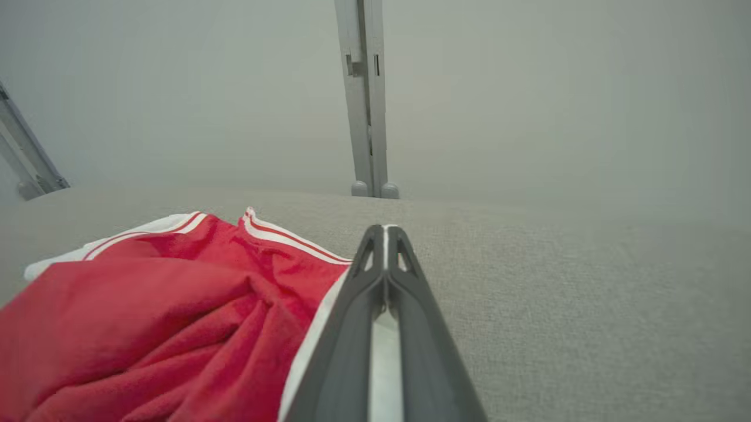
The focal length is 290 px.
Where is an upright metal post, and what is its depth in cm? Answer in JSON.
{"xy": [362, 101], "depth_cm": 57.7}
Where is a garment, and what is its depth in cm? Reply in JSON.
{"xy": [146, 304], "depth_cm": 15.0}
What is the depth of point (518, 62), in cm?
48.9
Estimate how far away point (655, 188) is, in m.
0.541
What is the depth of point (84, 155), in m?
0.798
